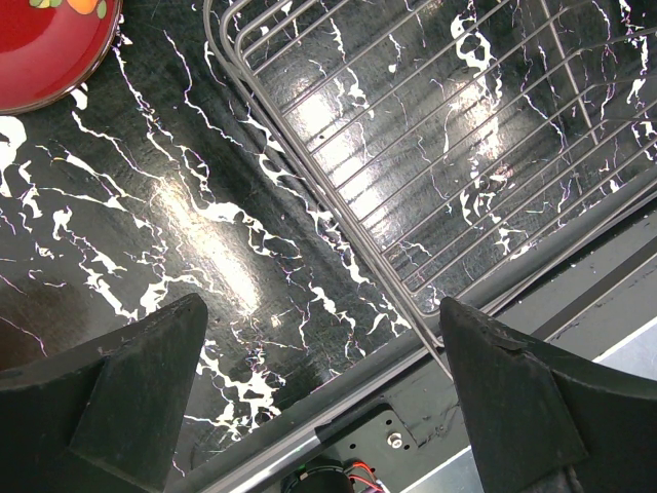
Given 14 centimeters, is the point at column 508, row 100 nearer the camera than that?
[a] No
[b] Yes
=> a
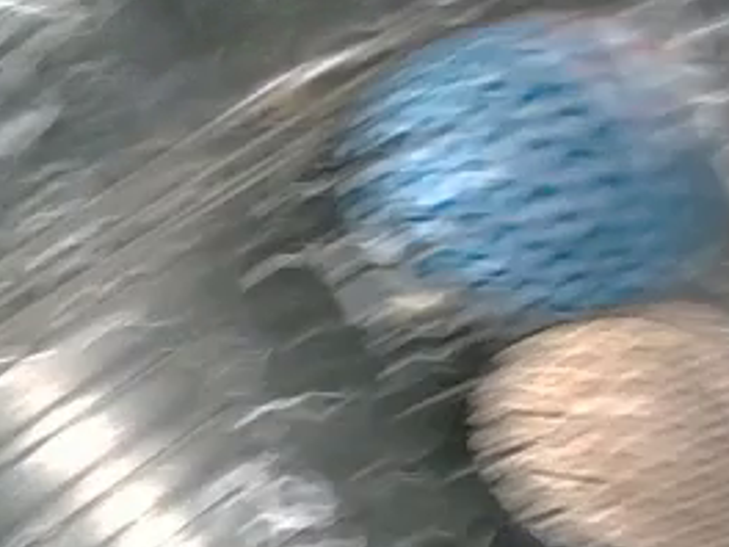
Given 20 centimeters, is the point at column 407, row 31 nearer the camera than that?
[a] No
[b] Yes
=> a
